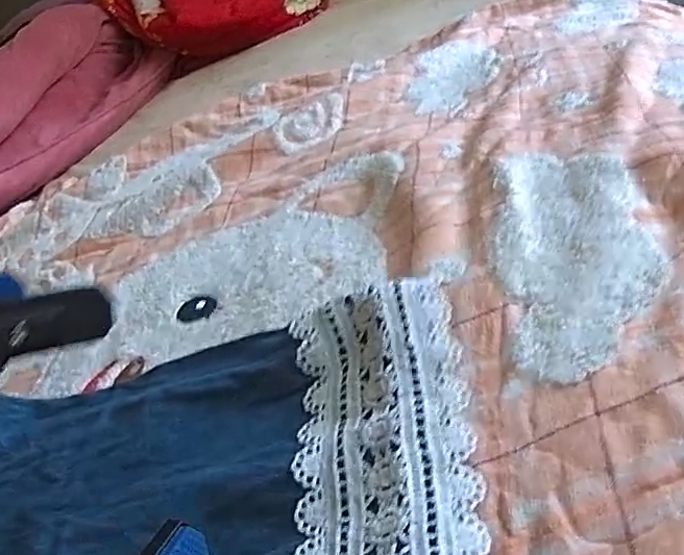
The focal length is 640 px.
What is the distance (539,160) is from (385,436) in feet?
0.704

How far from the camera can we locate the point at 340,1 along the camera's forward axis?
48.12 inches

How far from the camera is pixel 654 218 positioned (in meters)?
0.292

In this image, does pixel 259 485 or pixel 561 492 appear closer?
pixel 561 492

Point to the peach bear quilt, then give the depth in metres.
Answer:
(679, 347), 0.224 metres

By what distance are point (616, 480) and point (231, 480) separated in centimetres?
14.9

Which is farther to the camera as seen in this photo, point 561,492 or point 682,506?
point 561,492

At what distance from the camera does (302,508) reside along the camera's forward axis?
22.2 centimetres

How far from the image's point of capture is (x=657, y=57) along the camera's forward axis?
0.452 m

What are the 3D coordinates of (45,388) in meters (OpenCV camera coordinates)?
(-0.207, 0.069, 0.403)

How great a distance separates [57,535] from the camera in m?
0.264

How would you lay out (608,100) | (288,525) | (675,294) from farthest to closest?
(608,100), (675,294), (288,525)

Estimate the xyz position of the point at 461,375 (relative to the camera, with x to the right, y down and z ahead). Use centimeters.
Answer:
(4.9, 4.1, 26.1)

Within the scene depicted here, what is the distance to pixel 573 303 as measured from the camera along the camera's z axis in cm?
26.6

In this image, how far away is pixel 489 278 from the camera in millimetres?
296

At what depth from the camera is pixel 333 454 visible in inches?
9.20

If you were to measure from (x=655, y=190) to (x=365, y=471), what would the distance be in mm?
213

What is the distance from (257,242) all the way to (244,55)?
0.767 metres
